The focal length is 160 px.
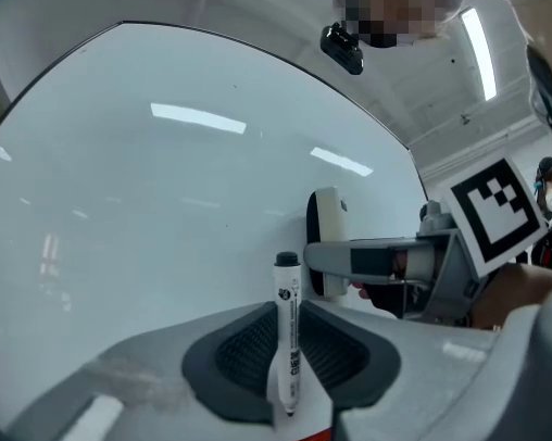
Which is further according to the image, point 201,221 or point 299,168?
point 299,168

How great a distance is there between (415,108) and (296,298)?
2920mm

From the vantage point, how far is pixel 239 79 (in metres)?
0.236

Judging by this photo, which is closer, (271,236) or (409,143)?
(271,236)

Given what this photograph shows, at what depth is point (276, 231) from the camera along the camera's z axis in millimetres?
195

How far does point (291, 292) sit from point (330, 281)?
0.082m

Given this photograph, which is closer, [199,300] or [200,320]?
[200,320]

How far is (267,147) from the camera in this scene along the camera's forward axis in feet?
0.730

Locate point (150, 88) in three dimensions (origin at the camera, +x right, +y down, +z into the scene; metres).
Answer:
(-0.177, -0.183, 0.158)

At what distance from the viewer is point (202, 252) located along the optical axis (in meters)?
0.152

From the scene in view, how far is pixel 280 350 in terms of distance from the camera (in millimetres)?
99

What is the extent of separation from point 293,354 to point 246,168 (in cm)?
19.5

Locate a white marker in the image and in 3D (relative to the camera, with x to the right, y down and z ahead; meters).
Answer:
(286, 332), at (0.007, 0.076, 0.098)

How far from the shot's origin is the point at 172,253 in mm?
139

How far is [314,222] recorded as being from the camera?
18.6 centimetres

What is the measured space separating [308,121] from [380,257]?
0.282 metres

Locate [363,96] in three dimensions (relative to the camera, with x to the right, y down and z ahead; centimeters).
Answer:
(111.4, -159.4, 162.9)

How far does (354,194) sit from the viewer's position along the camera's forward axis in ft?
0.944

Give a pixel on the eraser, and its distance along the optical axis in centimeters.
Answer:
(329, 215), 17.0 centimeters
